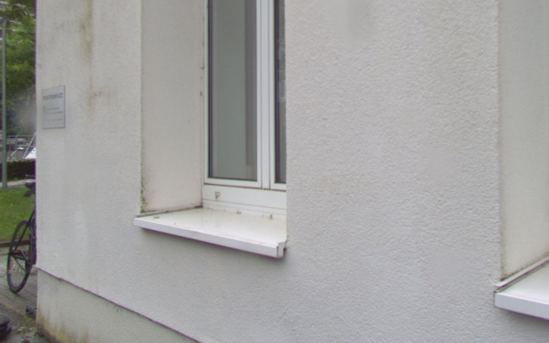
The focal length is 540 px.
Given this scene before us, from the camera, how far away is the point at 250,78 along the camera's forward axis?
11.5ft

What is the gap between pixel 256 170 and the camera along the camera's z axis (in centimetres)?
359

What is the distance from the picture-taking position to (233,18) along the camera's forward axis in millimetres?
3363

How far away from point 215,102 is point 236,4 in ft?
2.38

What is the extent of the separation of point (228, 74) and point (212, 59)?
0.41ft

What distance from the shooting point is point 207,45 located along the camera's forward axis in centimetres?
313

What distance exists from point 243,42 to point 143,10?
2.56 feet

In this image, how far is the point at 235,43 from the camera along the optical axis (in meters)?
3.27

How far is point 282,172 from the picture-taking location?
11.5ft

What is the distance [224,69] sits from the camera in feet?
10.5

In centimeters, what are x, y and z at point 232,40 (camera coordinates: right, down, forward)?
(-26, -81, 335)

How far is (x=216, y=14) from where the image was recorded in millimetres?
3173

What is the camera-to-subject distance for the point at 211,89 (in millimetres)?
3131

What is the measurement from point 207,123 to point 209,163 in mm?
229

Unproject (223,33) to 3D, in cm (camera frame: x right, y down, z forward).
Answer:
(-31, -83, 325)

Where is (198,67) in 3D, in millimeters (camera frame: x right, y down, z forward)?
(-441, -599, 3132)
